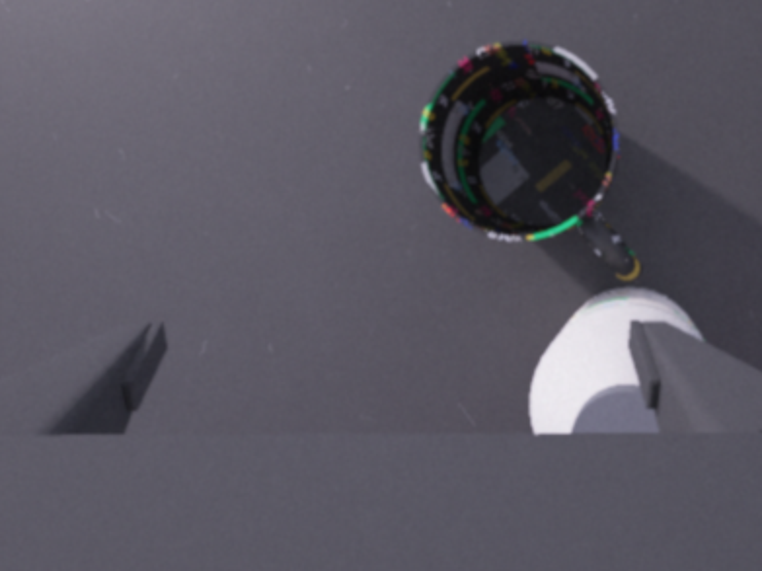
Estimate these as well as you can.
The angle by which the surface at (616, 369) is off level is 65°.
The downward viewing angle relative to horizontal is 74°.
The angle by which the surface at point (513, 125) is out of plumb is 90°.
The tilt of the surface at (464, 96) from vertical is 2°.
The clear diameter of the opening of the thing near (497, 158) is 2.8 inches.
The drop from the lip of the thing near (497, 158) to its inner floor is 3.7 inches.
